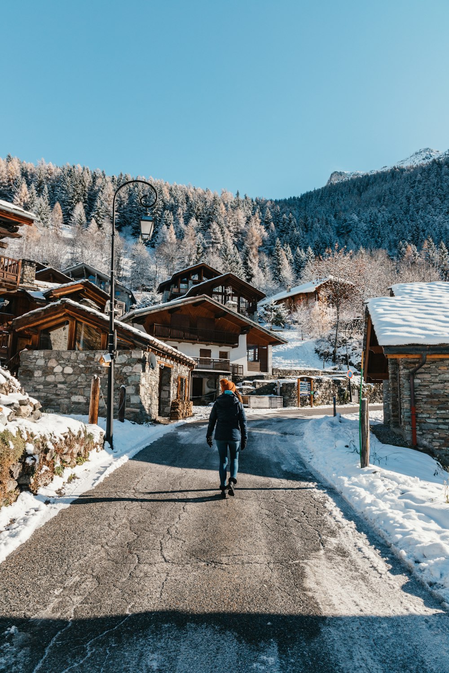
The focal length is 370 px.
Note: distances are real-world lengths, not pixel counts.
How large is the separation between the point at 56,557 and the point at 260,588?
6.77 ft

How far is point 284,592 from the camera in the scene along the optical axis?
3.15 m

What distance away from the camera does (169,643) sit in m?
2.49

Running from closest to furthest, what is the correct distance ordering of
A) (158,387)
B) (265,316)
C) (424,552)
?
(424,552)
(158,387)
(265,316)

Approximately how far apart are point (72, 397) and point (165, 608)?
11533 millimetres

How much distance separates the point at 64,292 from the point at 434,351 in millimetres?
21254

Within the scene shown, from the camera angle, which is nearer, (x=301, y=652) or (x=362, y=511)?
(x=301, y=652)

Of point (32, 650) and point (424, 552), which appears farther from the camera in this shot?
point (424, 552)

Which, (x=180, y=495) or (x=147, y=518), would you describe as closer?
(x=147, y=518)

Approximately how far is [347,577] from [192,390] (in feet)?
90.6

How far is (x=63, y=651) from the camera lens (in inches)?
94.7

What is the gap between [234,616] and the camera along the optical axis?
9.18ft

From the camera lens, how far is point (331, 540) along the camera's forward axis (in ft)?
14.2

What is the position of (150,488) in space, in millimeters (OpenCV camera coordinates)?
(-1220, 2517, 6102)

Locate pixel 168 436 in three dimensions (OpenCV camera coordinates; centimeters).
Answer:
(-175, 313, 1157)

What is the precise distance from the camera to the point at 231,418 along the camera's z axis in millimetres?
6031

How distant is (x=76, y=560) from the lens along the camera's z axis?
3662 millimetres

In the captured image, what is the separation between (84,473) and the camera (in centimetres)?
672

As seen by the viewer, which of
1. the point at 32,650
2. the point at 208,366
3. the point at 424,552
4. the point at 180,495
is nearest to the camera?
the point at 32,650

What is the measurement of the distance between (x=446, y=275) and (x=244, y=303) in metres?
37.4

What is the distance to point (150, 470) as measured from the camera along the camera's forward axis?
287 inches

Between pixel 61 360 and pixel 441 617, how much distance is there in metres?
13.3

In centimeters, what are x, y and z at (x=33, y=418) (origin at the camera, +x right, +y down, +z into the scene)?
(-328, 141, 636)
